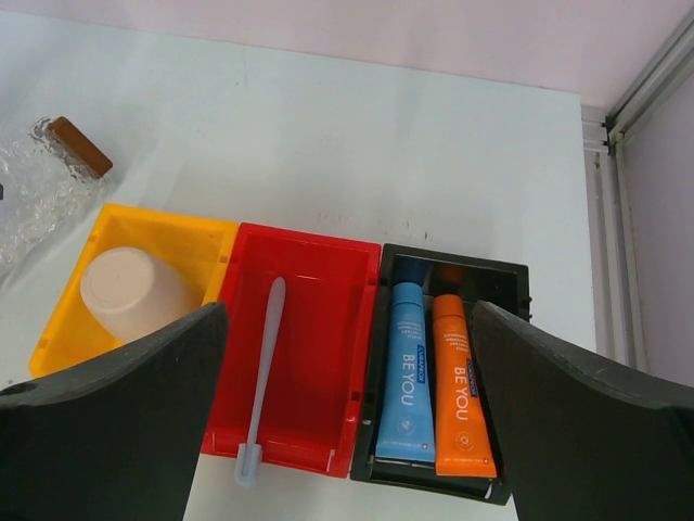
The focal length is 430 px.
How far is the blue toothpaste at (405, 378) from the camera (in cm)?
35.5
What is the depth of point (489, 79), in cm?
53.7
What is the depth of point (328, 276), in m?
0.406
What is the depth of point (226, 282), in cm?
33.9
